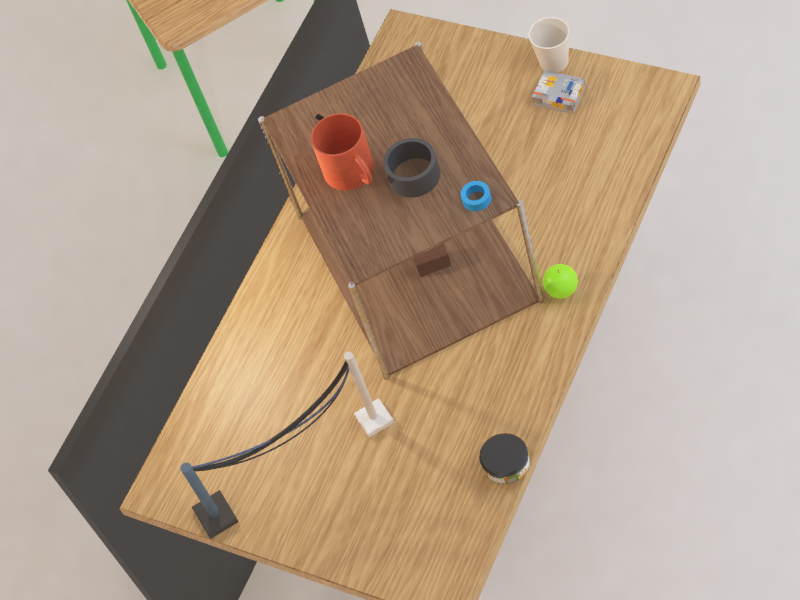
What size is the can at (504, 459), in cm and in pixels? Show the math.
Actual size: about 8.9 cm
Edge pixels: (498, 434), (510, 482)
Size in the image = sqrt((510 - 498)^2 + (482 - 434)^2) = 49 px
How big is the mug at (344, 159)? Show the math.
Actual size: about 13.2 cm
Edge pixels: (330, 115), (354, 188)
Size in the image = sqrt((354 - 330)^2 + (188 - 115)^2) = 77 px
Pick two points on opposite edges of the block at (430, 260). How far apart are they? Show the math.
Actual size: about 6.3 cm
Edge pixels: (416, 267), (447, 254)
Size in the image = sqrt((447 - 416)^2 + (267 - 254)^2) = 34 px
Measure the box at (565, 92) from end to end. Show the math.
Actual size: about 9.2 cm
Edge pixels: (536, 87), (581, 96)
Size in the image = sqrt((581 - 536)^2 + (96 - 87)^2) = 46 px
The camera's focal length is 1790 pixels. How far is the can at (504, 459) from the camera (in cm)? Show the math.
Depth = focal length * actual size / size in the image = 1790 * 8.9 / 49 = 325.1 cm
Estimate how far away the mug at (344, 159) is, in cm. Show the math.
Depth = focal length * actual size / size in the image = 1790 * 13.2 / 77 = 306.9 cm
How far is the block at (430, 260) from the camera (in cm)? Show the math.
Depth = focal length * actual size / size in the image = 1790 * 6.3 / 34 = 331.7 cm
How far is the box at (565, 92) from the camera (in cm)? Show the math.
Depth = focal length * actual size / size in the image = 1790 * 9.2 / 46 = 358.0 cm
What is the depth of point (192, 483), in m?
3.04
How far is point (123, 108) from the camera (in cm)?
487.2
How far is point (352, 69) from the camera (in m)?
3.85
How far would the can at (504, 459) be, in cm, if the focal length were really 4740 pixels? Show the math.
Depth = focal length * actual size / size in the image = 4740 * 8.9 / 49 = 860.9 cm
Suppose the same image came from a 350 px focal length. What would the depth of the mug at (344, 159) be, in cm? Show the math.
Depth = focal length * actual size / size in the image = 350 * 13.2 / 77 = 60.0 cm
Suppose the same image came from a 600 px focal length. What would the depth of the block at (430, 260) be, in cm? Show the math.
Depth = focal length * actual size / size in the image = 600 * 6.3 / 34 = 111.2 cm
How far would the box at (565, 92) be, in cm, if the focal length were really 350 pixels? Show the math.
Depth = focal length * actual size / size in the image = 350 * 9.2 / 46 = 70.0 cm
